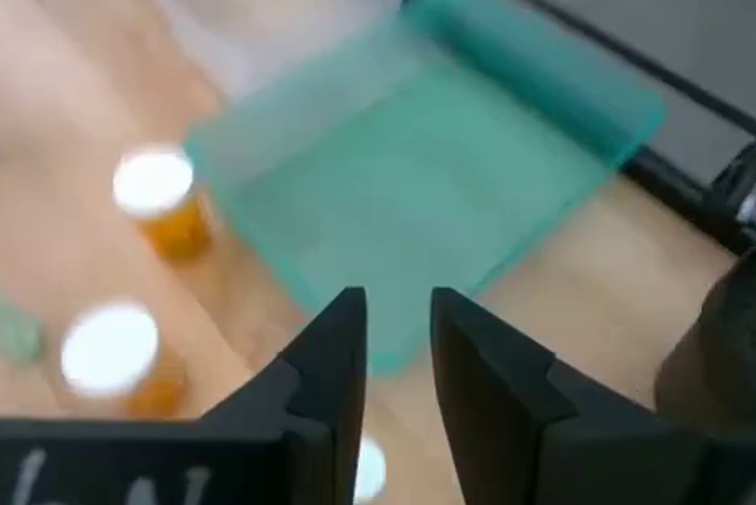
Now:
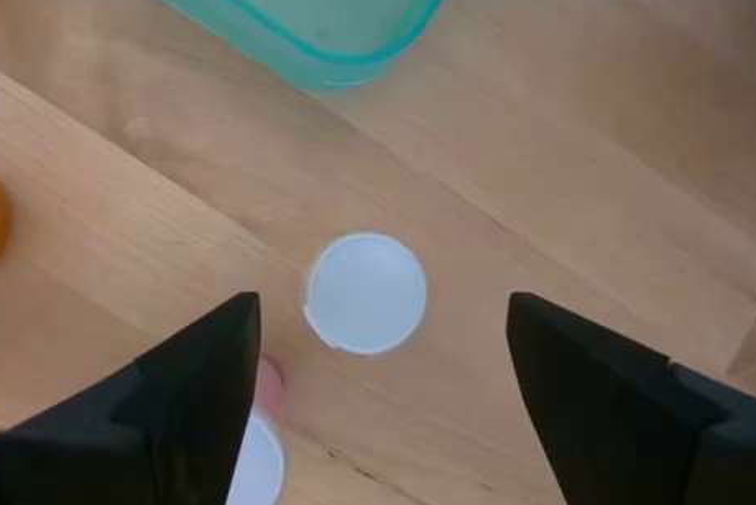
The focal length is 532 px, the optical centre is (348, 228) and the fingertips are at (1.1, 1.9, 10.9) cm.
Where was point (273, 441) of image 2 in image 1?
out of view
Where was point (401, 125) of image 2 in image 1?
[406, 405]
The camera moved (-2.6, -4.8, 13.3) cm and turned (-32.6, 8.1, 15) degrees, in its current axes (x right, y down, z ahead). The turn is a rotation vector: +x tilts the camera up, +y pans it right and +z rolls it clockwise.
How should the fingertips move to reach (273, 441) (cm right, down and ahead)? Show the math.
Match in image 1: out of view, so can't triangulate
Depth: about 15.8 cm
Right of the camera = (x - centre x) * depth / focal length = (273 - 348) * 15.8 / 532 = -2.2 cm
Down from the camera = (y - centre y) * depth / focal length = (441 - 228) * 15.8 / 532 = 6.3 cm
From the fingertips = (right, down, depth) - fingertips = (-2.2, 6.3, 15.8) - (1.1, 1.9, 10.9) = (-3.3, 4.4, 4.9) cm
Between the fingers? no
